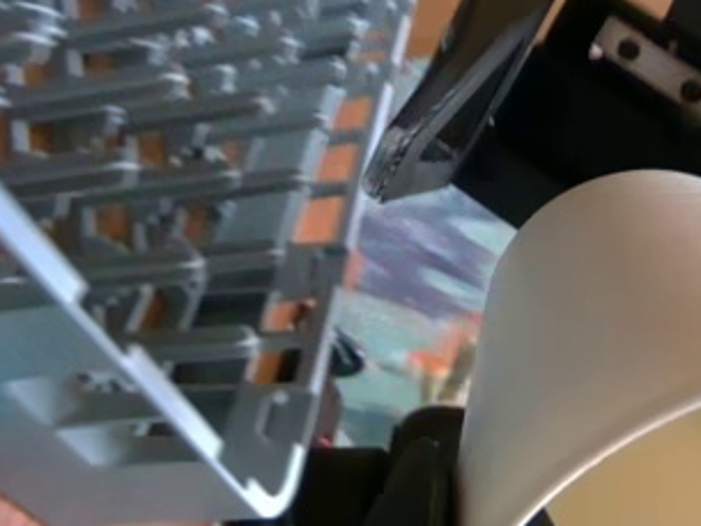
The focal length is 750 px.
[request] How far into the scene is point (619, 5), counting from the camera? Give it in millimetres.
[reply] Roughly 182 millimetres
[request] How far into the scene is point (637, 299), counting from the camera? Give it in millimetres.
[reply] Roughly 89 millimetres
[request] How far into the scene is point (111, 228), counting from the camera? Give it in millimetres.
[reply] Roughly 400 millimetres
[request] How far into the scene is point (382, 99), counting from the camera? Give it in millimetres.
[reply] Roughly 536 millimetres
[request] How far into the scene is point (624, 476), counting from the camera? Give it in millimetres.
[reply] Roughly 134 millimetres
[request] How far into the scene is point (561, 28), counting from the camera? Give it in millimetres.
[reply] Roughly 189 millimetres
